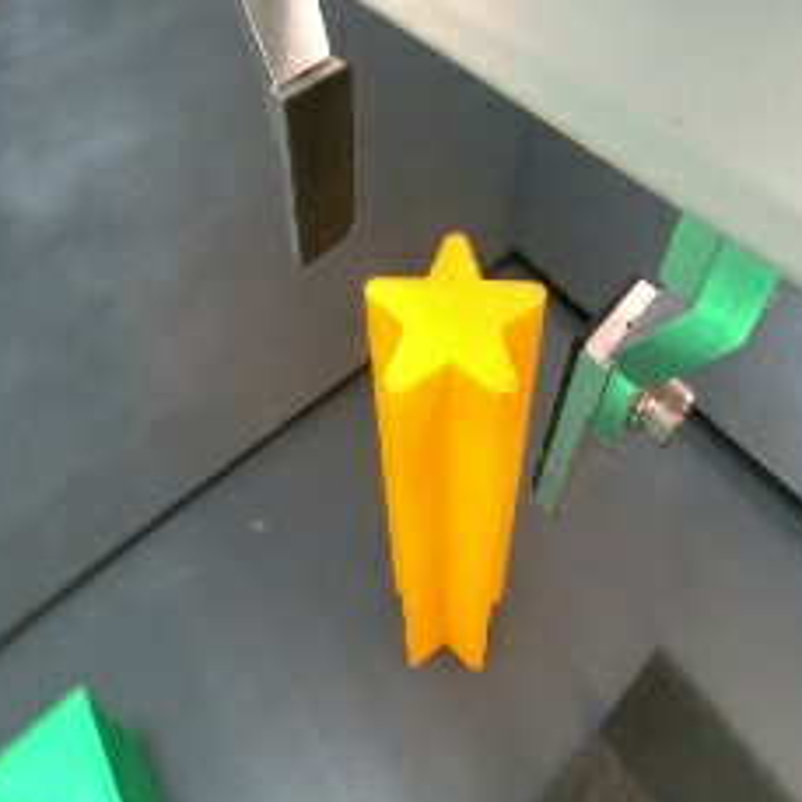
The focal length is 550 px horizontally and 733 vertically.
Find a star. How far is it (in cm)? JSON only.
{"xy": [450, 316], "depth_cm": 15.9}
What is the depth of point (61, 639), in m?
0.285
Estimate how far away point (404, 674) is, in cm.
26.5
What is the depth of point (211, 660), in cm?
27.4
